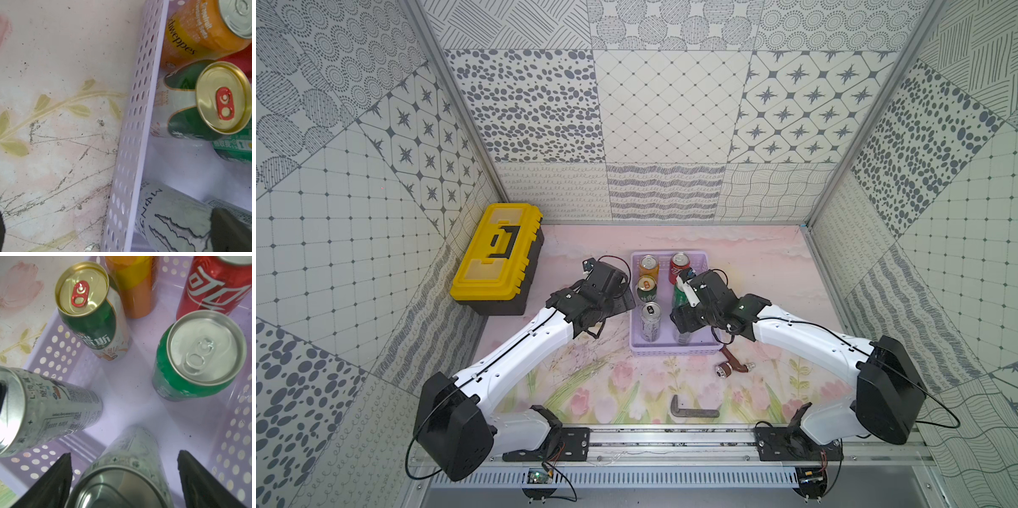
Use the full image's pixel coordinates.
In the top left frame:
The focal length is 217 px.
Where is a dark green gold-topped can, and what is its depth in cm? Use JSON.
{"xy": [224, 96], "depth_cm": 17.1}
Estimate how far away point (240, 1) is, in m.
0.190
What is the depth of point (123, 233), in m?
0.182
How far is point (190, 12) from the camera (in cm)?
20.4
